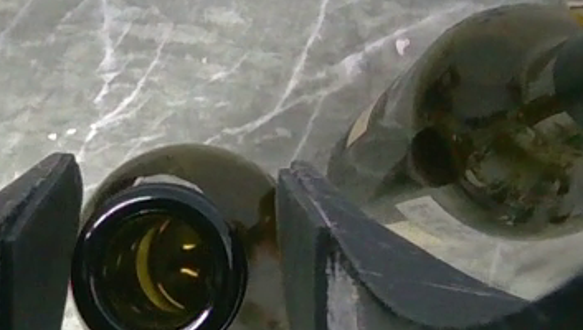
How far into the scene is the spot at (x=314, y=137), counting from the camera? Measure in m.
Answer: Approximately 0.414 m.
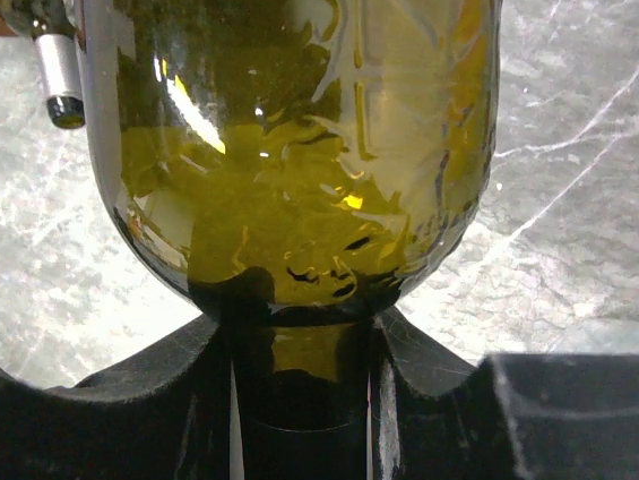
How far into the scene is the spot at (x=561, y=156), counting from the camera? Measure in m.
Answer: Approximately 0.347 m.
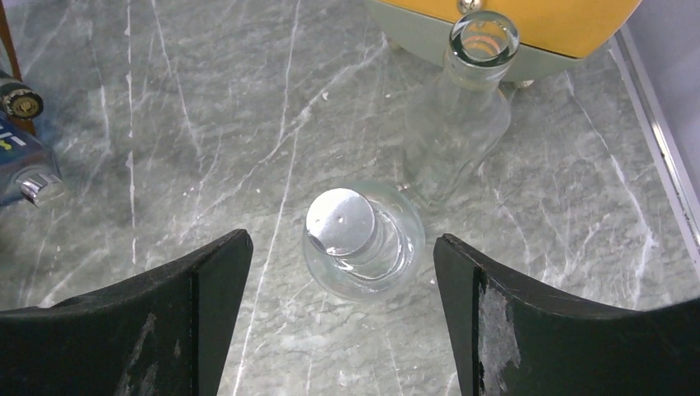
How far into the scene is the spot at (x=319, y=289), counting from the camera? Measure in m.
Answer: Approximately 0.392 m.
